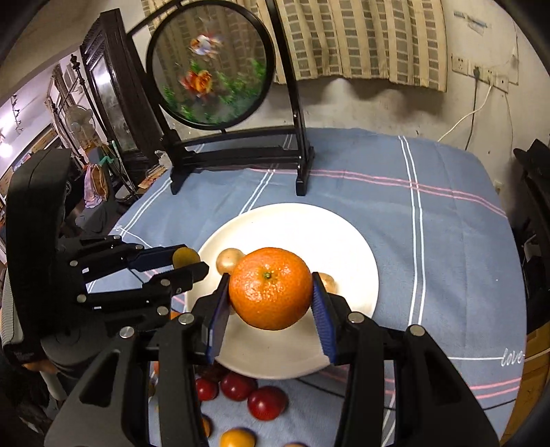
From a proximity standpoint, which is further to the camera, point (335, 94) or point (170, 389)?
point (335, 94)

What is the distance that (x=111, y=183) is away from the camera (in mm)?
1537

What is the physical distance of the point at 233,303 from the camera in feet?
0.344

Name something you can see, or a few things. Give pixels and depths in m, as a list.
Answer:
- plate (344,241): 0.282 m
- large orange (271,288): 0.094 m

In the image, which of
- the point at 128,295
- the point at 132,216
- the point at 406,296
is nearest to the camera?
the point at 128,295

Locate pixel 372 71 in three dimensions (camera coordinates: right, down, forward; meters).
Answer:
(0.398, -0.610, 0.605)

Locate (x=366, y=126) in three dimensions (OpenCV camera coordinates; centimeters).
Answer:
(45.9, -47.9, 88.4)

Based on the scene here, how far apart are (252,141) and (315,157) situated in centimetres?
21.4

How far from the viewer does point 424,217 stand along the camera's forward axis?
0.276 metres

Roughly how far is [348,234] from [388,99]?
2.740ft

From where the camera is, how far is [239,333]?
241 millimetres

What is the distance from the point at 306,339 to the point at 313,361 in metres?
0.035

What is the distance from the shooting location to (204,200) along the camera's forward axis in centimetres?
44.7

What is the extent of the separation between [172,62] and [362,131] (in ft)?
1.601

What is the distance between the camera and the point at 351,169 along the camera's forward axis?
1.298 feet

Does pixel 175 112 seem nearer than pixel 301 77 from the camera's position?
Yes

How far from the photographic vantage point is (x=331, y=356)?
65 mm

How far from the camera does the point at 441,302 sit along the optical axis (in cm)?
19.1
